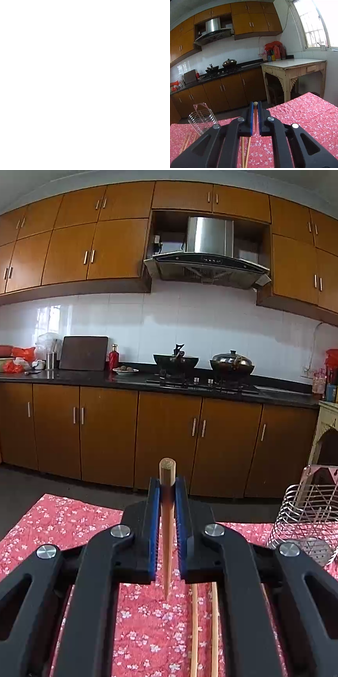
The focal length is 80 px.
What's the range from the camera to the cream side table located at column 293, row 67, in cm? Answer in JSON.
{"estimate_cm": 65}
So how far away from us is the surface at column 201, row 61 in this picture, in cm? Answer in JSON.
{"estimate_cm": 163}
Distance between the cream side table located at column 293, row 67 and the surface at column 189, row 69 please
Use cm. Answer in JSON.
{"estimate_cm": 229}
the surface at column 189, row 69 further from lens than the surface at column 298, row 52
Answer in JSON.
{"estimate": true}
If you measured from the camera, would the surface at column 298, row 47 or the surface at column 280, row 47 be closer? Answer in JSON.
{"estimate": "surface at column 298, row 47"}
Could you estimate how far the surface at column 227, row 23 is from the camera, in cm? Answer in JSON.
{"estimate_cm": 151}
